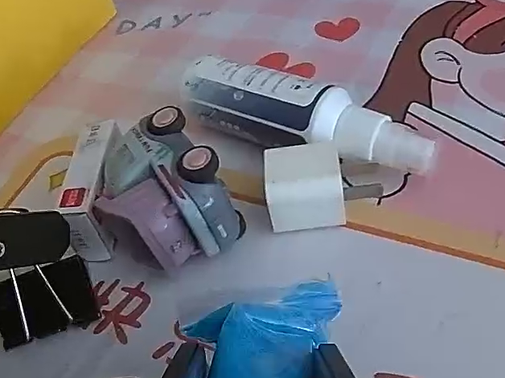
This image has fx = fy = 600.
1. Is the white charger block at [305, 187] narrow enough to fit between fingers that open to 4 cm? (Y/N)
Y
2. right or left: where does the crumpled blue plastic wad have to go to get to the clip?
left
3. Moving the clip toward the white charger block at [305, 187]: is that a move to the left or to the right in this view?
right
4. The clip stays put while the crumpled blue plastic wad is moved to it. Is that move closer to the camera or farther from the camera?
farther
